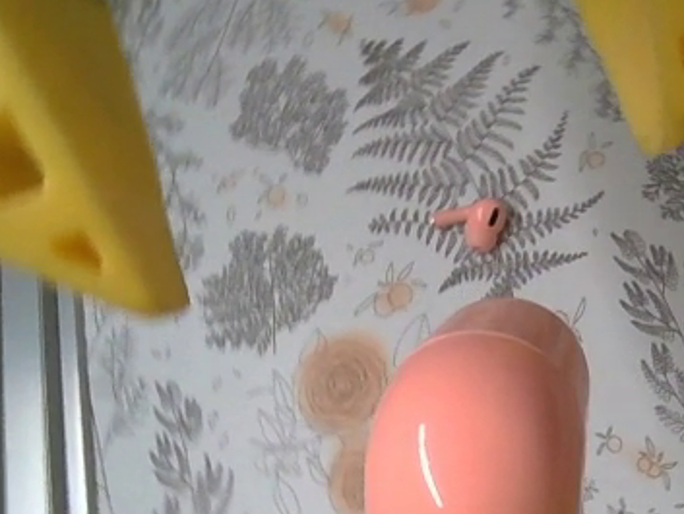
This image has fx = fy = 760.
<question>The surface at (528, 156) and the surface at (487, 317): which of them is farther from the lens?</question>
<answer>The surface at (528, 156)</answer>
<question>Which object lies further away from the lens, the surface at (458, 28) or the surface at (4, 247)?</question>
<answer>The surface at (458, 28)</answer>
<question>Along the viewing direction, how far away is the surface at (103, 507)? A rough figure will do.</question>
<answer>About 13 inches</answer>
